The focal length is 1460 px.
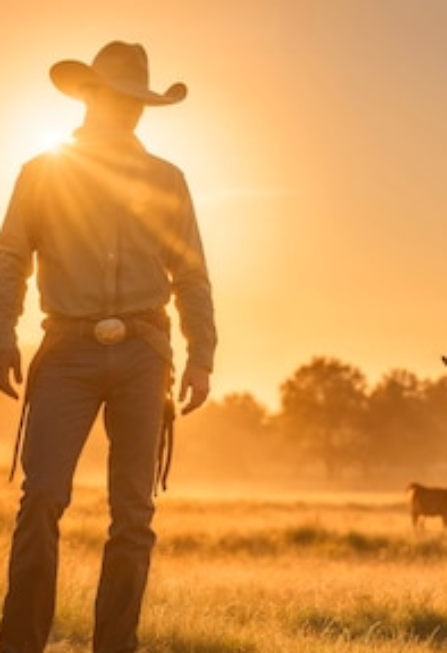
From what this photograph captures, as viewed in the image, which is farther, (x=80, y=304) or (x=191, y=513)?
(x=191, y=513)

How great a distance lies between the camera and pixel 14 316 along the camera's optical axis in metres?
7.84

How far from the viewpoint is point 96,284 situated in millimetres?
7650

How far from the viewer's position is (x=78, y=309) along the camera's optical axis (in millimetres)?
7626

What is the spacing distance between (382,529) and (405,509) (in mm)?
30212

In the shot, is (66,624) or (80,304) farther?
(66,624)

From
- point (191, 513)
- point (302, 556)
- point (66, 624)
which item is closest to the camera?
point (66, 624)

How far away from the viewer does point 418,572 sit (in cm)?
1942

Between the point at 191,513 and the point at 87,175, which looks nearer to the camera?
the point at 87,175

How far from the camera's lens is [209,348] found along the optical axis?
311 inches

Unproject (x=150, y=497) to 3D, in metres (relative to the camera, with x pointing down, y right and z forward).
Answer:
(0.89, -0.38, 7.56)

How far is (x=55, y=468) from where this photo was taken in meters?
7.45

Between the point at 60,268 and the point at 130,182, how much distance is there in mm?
596

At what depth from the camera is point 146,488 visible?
752 centimetres

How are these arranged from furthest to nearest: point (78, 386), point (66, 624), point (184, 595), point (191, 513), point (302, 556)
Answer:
point (191, 513), point (302, 556), point (184, 595), point (66, 624), point (78, 386)

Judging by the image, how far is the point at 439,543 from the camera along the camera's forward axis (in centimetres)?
2777

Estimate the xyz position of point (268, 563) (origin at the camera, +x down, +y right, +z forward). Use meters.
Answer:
(3.49, 0.66, 21.28)

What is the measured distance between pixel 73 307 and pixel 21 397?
647 millimetres

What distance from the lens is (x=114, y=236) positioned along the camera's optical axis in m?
7.70

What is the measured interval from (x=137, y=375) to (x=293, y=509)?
4427 cm

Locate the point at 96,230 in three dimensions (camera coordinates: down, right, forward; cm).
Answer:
(-50, -66, 771)

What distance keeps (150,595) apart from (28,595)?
15.4ft

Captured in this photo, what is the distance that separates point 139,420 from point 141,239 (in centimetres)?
96
